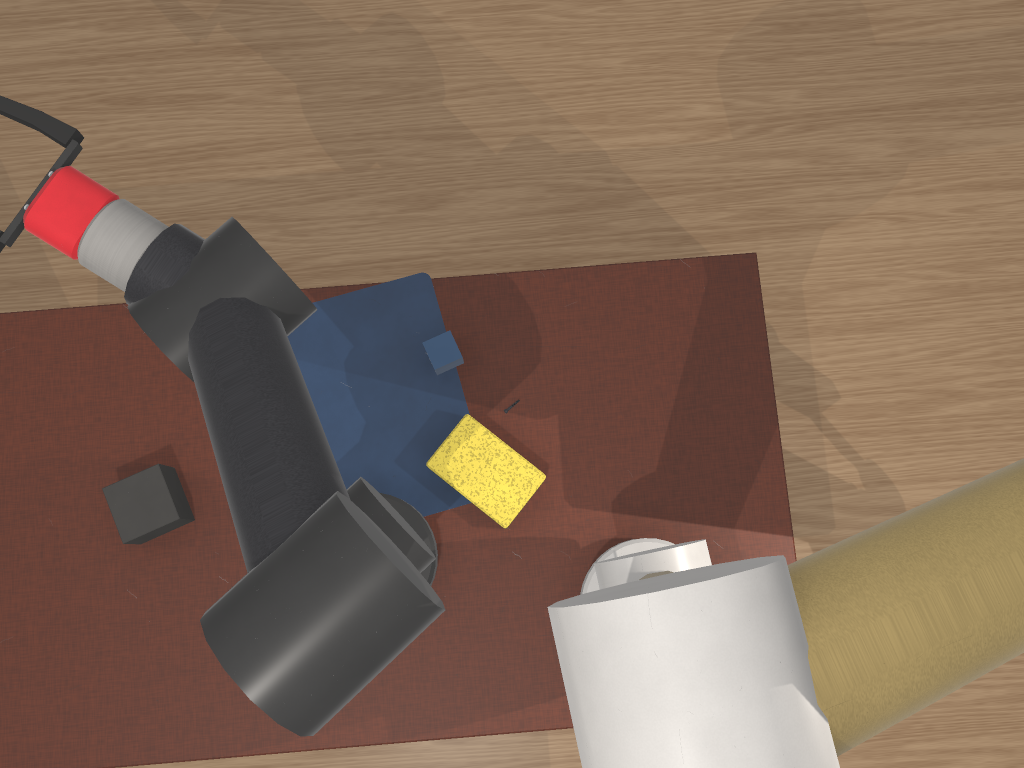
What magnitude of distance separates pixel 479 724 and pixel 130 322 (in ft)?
1.94

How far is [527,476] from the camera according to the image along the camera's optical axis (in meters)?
1.04

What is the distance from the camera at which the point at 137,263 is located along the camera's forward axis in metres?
0.79

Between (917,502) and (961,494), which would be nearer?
(961,494)

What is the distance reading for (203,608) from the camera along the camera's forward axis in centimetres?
104.6

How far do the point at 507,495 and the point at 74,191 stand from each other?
0.51 metres

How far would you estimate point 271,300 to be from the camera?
0.79 meters

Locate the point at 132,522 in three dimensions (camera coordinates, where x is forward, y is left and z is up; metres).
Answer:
(1.011, 0.397, -0.145)

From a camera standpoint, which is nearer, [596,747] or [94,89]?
[596,747]

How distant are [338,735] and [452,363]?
0.41 meters

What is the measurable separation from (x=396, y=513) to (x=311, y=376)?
0.23m

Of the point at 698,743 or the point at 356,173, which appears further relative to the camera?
the point at 356,173

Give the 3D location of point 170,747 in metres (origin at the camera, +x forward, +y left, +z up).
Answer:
(1.022, 0.361, -0.384)

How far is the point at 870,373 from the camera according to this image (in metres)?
1.73

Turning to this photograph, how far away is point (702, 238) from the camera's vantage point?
5.803 feet

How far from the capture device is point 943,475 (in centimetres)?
169.4

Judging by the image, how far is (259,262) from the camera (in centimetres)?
78.4
